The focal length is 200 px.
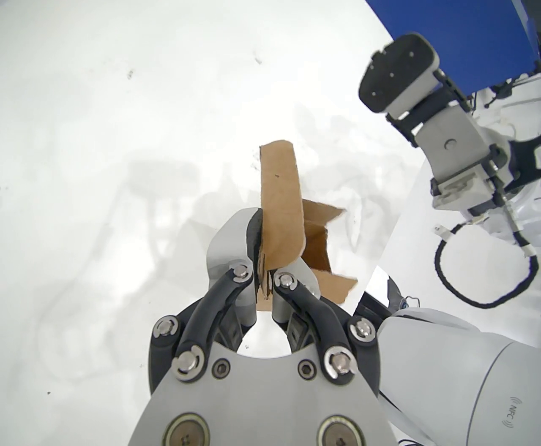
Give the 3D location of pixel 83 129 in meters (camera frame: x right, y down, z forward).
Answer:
(-0.180, -0.099, 0.190)

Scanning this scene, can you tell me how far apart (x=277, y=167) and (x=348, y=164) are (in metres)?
0.27

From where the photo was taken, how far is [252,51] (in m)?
0.26

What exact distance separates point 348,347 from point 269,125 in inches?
10.82

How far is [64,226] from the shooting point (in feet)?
0.61

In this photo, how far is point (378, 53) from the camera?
0.15 m

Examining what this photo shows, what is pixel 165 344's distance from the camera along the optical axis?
0.07 m

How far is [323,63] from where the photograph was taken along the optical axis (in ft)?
1.00

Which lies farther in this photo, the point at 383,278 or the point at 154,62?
the point at 383,278

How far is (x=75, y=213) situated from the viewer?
18.9 cm

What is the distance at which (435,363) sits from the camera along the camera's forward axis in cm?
30.4

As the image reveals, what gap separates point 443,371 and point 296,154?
1.328ft

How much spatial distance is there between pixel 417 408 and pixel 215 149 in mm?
496

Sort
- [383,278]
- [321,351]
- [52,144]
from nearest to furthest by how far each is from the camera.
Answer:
[321,351] → [52,144] → [383,278]

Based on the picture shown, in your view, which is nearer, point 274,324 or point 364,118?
point 274,324

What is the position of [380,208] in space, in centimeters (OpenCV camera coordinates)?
(21.2, -3.6, 36.3)

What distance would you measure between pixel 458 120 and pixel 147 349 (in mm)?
359

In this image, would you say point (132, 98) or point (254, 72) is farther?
point (254, 72)

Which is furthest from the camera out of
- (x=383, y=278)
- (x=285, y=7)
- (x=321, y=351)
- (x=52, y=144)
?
(x=383, y=278)

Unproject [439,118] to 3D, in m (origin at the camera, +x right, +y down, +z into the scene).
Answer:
(0.140, -0.087, 0.150)

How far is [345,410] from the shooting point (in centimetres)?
4.9

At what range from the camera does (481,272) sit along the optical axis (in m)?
2.08

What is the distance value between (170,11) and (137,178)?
0.20 meters
